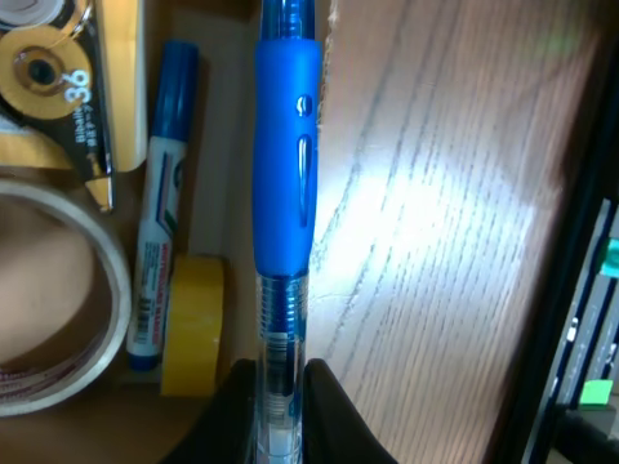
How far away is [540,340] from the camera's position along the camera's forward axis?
272mm

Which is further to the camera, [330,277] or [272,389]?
[330,277]

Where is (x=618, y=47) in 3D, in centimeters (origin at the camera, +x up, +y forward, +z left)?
(10.8, 25.7, -17.9)

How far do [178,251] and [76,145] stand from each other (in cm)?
6.2

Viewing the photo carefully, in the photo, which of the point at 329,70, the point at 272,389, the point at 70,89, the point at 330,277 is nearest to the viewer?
the point at 272,389

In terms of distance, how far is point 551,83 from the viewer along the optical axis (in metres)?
0.245

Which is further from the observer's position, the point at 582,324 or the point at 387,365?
the point at 582,324

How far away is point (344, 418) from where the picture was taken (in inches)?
2.62

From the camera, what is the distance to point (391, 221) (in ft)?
0.736

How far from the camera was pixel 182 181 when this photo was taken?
17.3 centimetres

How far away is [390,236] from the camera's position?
22.6cm

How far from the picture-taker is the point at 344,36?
0.196 m

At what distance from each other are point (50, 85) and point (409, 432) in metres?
0.256

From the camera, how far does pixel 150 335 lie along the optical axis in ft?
0.575

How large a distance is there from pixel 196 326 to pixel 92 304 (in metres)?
0.058

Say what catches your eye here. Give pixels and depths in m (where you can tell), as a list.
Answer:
- correction tape dispenser (41, 77): 0.127 m
- yellow roll (194, 324): 0.150 m
- blue marker (154, 219): 0.166 m
- clear tape roll (112, 279)
- blue pen (284, 168): 0.073 m

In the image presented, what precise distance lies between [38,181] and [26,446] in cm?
9.7

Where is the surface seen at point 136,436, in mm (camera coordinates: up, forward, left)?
(-78, 153, 66)
